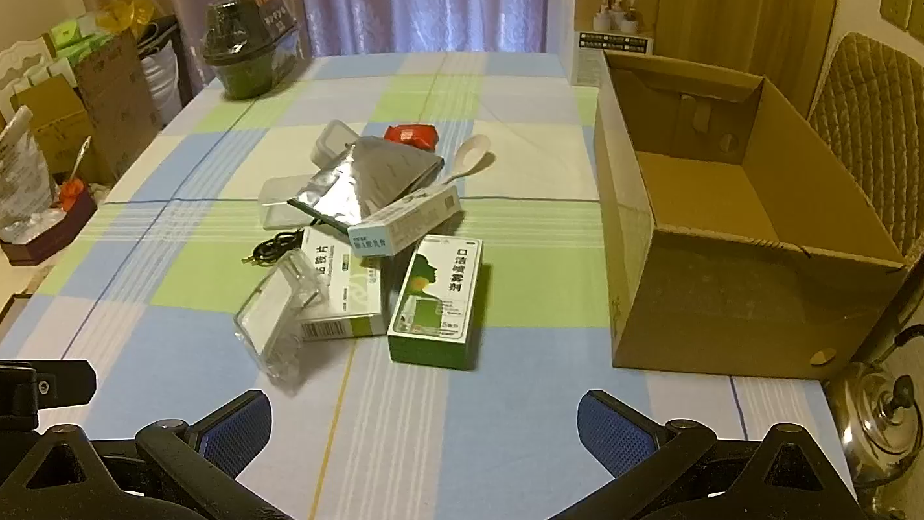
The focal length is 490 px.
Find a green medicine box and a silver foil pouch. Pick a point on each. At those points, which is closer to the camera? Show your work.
Green medicine box: at (429, 330), depth ≈ 34.3 cm
Silver foil pouch: at (372, 172), depth ≈ 45.9 cm
Comparison: 34.3 < 45.9
Closer to the camera: green medicine box
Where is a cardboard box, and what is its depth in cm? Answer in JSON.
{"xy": [750, 257], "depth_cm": 24.4}
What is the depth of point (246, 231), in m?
0.498
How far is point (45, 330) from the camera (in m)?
0.408
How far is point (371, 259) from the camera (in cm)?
41.0
